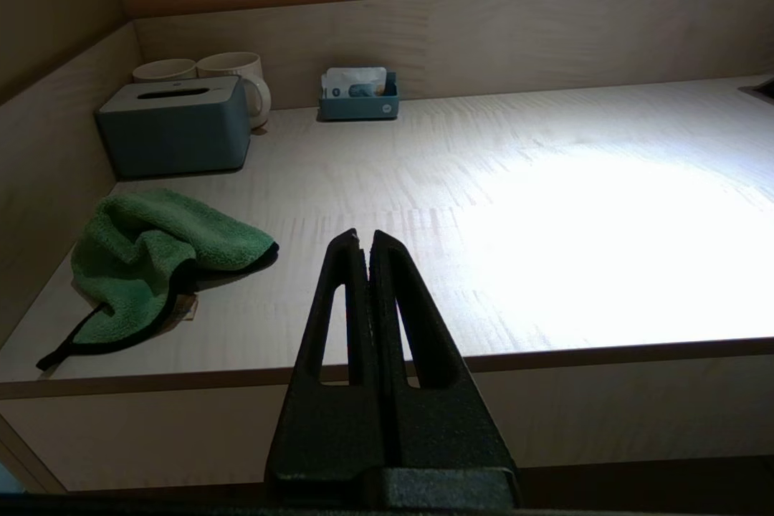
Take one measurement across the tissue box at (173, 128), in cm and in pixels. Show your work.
Physical span ≈ 11.9 cm
Opposite edges: (169, 81), (177, 173)
Span in pixels = sqrt((177 - 169)^2 + (173 - 81)^2) = 92 px
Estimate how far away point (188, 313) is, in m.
0.389
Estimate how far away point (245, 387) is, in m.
0.346
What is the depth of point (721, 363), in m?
0.343
